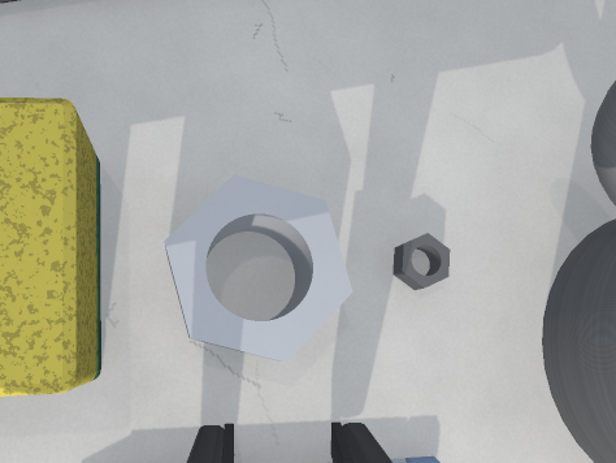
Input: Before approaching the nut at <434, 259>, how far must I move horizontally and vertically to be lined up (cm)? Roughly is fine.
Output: Jog 4 centimetres to the right and 4 centimetres up.
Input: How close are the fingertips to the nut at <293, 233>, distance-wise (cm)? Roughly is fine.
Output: The nut at <293, 233> is 5 centimetres away.
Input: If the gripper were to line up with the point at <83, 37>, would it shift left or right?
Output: Should be left.
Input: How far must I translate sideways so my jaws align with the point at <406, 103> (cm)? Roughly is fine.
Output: From here, 4 centimetres to the right.
